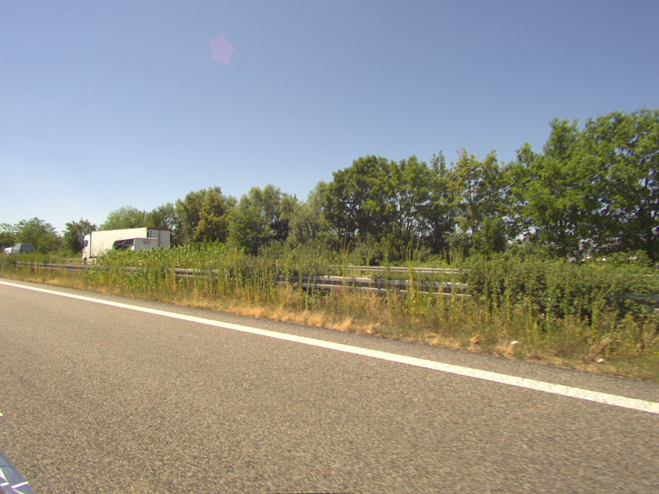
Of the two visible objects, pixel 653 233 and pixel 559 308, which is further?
pixel 653 233

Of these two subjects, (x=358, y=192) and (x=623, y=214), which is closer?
(x=623, y=214)

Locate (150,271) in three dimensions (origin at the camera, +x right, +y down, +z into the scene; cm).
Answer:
(-624, 84, 1402)

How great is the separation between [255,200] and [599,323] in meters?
43.1

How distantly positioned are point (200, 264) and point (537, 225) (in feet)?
76.7

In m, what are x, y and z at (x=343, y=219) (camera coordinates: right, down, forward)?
(1.25, -2.42, 37.48)

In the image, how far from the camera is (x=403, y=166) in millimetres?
35852

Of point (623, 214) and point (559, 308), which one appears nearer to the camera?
point (559, 308)

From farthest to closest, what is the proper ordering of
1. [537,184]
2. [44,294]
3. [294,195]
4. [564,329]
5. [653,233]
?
[294,195], [537,184], [653,233], [44,294], [564,329]

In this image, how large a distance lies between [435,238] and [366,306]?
26.8m

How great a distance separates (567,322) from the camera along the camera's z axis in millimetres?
6550

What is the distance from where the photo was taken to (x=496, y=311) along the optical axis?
22.8ft

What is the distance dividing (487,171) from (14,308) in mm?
29945

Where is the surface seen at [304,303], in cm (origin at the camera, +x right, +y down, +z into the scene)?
(-60, 127, 953)

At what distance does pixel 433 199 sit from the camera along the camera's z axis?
3410 centimetres

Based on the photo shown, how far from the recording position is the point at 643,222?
25295mm

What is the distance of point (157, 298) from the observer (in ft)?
39.3

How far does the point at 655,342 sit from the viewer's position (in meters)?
5.49

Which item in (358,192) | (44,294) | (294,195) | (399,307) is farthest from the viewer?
(294,195)

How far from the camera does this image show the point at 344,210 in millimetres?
38614

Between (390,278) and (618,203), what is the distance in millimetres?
24242

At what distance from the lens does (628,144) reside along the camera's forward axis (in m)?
25.1

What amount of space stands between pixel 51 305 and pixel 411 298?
9681 millimetres
